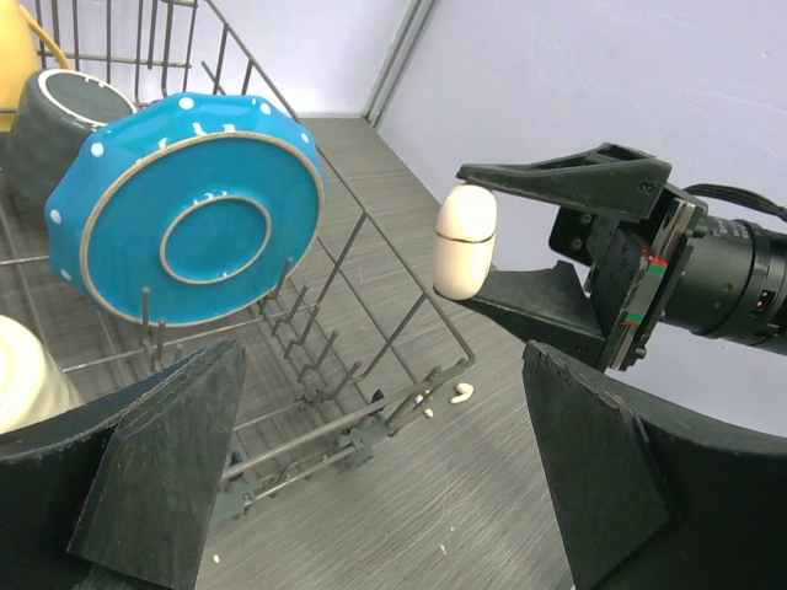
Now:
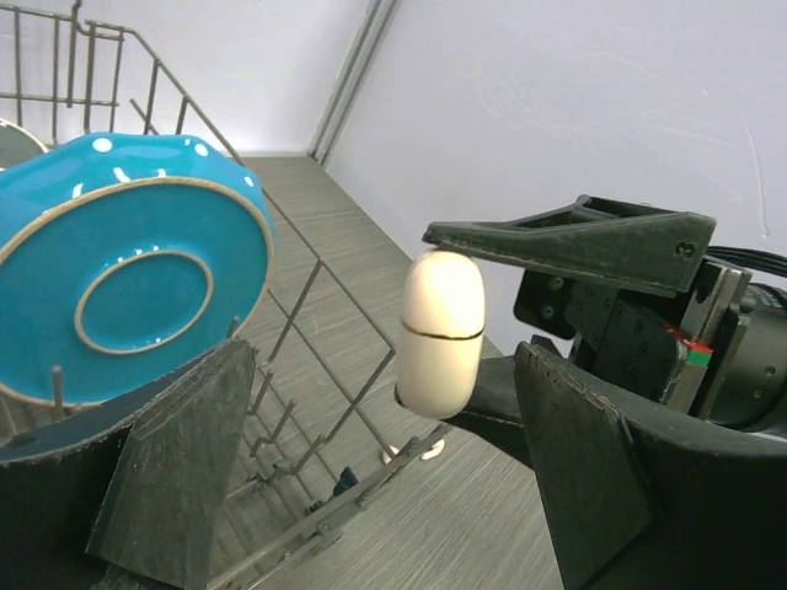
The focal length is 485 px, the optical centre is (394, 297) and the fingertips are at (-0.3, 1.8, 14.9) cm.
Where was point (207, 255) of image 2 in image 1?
[266, 201]
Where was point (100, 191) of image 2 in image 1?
[182, 142]
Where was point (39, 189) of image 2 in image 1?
[136, 141]
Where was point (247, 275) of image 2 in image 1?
[301, 222]
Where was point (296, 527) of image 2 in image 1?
[330, 425]
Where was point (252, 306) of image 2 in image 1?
[304, 250]
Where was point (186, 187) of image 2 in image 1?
[251, 141]
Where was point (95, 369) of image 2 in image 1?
[175, 295]
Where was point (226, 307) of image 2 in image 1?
[282, 250]
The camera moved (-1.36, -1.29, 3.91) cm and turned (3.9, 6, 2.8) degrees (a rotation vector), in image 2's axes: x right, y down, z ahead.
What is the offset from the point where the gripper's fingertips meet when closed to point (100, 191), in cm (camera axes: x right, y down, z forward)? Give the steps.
Same point in image 1: (182, 142)
Lens distortion: small, but the point shifts too little to triangulate reliably
Depth by eye: about 22.2 cm
Right of the camera: about -13.7 cm
Down from the camera: about -4.9 cm
From the fingertips = (right, down, depth) - fingertips = (-13.7, -4.9, 22.2) - (-0.3, 1.8, 14.9) = (-13.4, -6.7, 7.3) cm
Would the fingertips close on that exact spot? no
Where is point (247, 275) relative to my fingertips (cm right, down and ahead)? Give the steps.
Same point in image 1: (301, 222)
Lens distortion: small
With the camera's turn undone = (301, 222) rotated by (-3.9, -6, -2.8) degrees = (245, 260)
Disparity in y = 260 - 275 = -15 px
Pixels from centre = 260 - 297 = -37 px
Depth = (focal length * move down - pixels from centre * move ahead) / disparity = (485 * (-1.29) - (-37) * 3.91) / (-15) = (-625.65 - (-144.67)) / (-15) = -480.98 / (-15) = 32.1 cm
Right of the camera = (x - centre x) * depth / focal length = (247 - 394) * 32.1 / 485 = -9.7 cm
Down from the camera = (y - centre y) * depth / focal length = (275 - 297) * 32.1 / 485 = -1.5 cm
From the fingertips = (right, down, depth) - fingertips = (-9.7, -1.5, 32.1) - (-0.3, 1.8, 14.9) = (-9.4, -3.3, 17.2) cm
Would the fingertips close on that exact spot? no
